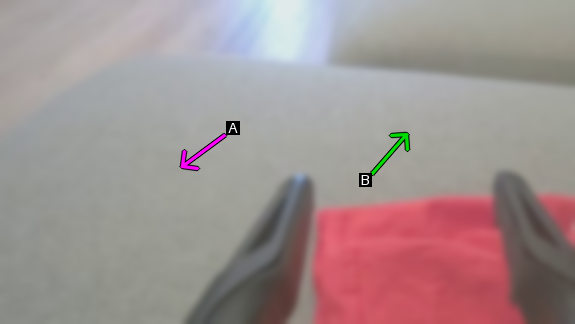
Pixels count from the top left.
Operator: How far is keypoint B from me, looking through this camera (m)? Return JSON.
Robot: {"result_m": 0.338}
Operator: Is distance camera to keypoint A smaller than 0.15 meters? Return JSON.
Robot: {"result": false}
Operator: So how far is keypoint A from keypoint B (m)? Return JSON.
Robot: {"result_m": 0.157}
